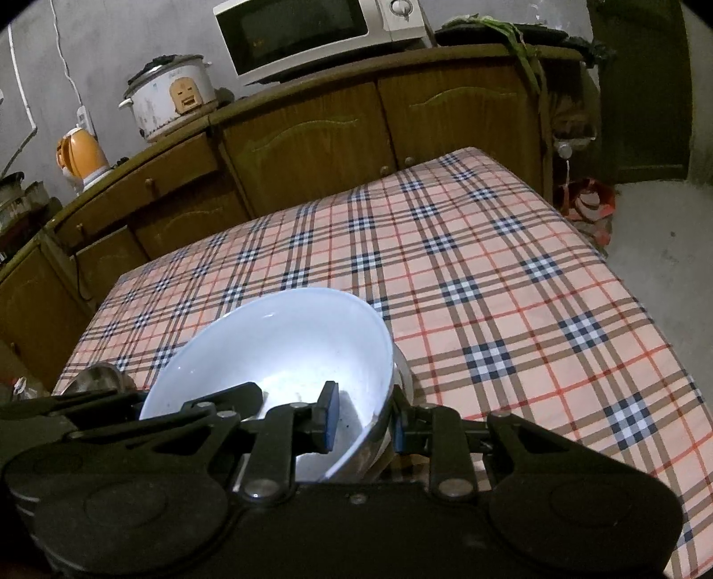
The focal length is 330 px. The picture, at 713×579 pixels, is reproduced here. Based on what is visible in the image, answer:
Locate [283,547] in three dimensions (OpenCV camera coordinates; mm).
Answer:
(-12, 37, 42)

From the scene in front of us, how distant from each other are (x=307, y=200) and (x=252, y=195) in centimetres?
13.9

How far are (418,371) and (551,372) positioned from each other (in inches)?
4.70

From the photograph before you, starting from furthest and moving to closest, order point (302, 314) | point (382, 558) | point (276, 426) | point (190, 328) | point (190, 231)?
1. point (190, 231)
2. point (190, 328)
3. point (302, 314)
4. point (276, 426)
5. point (382, 558)

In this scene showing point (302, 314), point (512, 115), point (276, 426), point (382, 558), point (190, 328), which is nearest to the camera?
point (382, 558)

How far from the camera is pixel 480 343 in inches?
11.54

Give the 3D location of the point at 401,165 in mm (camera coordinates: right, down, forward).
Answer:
(99, -337, 708)

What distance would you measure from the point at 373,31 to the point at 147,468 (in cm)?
83.0

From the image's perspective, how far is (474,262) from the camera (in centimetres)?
37.7

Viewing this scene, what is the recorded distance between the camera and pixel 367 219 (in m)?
0.52

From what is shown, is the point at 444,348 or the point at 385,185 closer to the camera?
the point at 444,348

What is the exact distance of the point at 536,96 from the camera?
567 mm

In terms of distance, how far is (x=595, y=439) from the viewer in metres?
0.19

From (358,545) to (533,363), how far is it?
0.27 meters

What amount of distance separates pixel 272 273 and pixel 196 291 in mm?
147

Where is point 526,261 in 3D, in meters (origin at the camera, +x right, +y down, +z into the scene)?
(0.197, -0.059, 0.350)

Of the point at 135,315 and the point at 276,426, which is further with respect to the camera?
the point at 135,315

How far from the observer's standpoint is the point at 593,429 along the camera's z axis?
19.7 centimetres

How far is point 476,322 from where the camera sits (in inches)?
12.26

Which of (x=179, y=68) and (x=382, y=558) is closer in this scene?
(x=382, y=558)

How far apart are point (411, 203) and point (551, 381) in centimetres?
38.2

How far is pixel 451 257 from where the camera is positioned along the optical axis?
396 mm

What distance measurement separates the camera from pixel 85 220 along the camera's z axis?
740 millimetres
